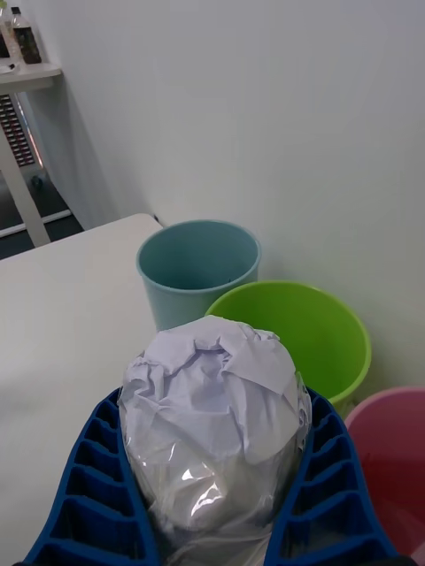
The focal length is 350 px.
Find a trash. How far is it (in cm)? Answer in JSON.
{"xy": [213, 416], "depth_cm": 9.1}
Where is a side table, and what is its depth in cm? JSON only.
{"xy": [21, 80], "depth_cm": 139.0}
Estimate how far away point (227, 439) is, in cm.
8.9
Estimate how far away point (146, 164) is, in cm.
92.9
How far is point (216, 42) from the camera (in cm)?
50.4
